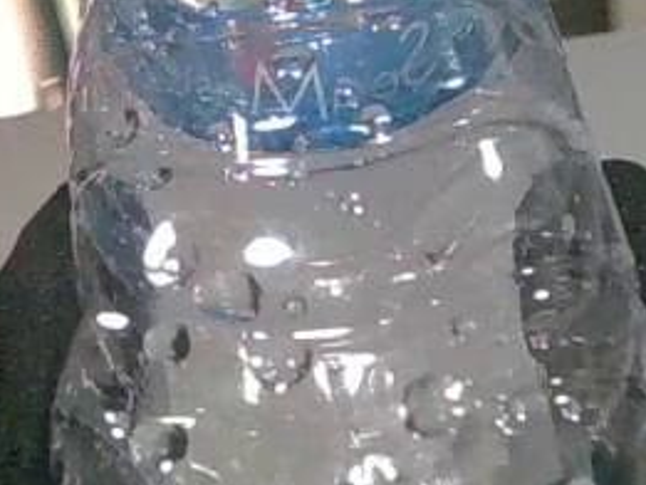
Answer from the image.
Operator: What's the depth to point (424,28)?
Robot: 8.6 centimeters
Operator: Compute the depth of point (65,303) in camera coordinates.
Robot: 7.4 centimeters
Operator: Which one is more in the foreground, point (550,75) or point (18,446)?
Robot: point (18,446)
